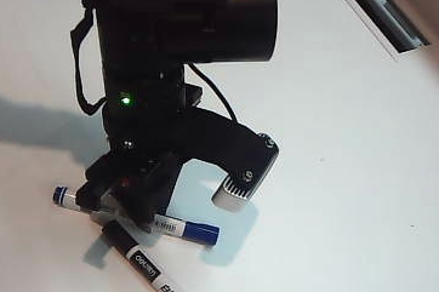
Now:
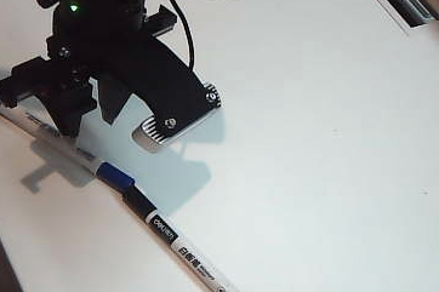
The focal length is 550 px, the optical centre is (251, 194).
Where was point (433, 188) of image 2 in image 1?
[420, 220]
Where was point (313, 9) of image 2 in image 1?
[301, 32]
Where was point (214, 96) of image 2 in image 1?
moved
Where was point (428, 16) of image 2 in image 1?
[416, 41]
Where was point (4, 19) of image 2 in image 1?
out of view
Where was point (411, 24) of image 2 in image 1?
[400, 50]
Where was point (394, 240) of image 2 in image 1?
[381, 275]
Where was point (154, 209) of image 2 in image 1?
[135, 244]
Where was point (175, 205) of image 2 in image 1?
[157, 239]
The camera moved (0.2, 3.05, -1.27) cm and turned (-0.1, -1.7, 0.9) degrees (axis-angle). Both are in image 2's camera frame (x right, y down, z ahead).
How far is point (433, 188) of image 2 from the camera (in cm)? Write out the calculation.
Same point in image 1: (420, 220)
Lens distortion: small
With the camera's turn undone = (420, 220) rotated by (0.1, 1.7, -0.9) degrees = (438, 216)
Disparity in y = 216 - 188 = 28 px
Pixels from centre = 216 - 194 = 22 px
Depth = (focal length * move down - pixels from centre * move ahead) / disparity = (550 * 3.05 - 22 * (-1.27)) / 28 = (1677.5 - (-27.94)) / 28 = 1705.44 / 28 = 60.9 cm
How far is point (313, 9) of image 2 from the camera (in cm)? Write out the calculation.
Same point in image 1: (301, 32)
Lens distortion: small
With the camera's turn undone = (301, 32) rotated by (0.1, 1.7, -0.9) degrees = (315, 30)
Disparity in y = 30 - 9 = 21 px
Pixels from centre = 30 - 194 = -164 px
Depth = (focal length * move down - pixels from centre * move ahead) / disparity = (550 * 3.05 - (-164) * (-1.27)) / 21 = (1677.5 - 208.28) / 21 = 1469.22 / 21 = 70.0 cm
